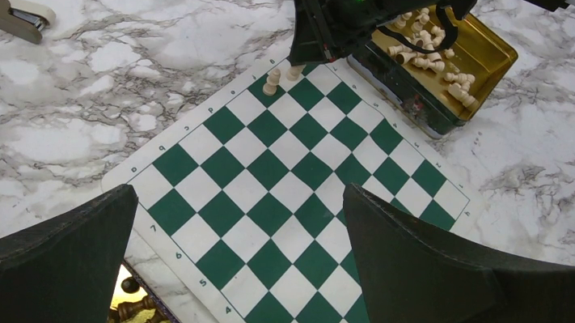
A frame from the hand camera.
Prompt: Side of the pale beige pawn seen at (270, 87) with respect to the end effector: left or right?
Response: right

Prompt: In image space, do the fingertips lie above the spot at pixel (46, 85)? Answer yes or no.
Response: No

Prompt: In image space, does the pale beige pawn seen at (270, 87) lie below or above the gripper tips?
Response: Above

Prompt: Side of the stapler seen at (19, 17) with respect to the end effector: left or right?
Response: left

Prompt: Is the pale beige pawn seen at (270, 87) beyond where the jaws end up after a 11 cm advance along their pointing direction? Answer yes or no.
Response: Yes

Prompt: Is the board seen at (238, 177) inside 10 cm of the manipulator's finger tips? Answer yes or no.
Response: No

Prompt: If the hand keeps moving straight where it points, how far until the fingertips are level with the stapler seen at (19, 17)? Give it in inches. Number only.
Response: 11.3

